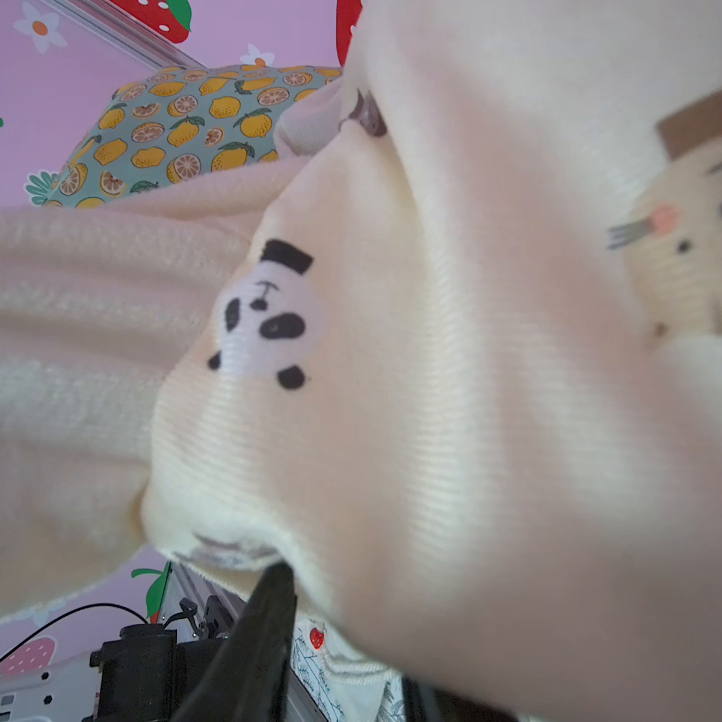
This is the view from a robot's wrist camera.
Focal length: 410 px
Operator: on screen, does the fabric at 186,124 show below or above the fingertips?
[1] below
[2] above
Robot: 2
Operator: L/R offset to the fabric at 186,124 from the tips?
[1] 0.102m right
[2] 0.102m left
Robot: 2
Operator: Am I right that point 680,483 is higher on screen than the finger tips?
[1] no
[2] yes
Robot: 2
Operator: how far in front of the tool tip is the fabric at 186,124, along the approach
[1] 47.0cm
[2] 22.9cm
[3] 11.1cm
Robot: 2
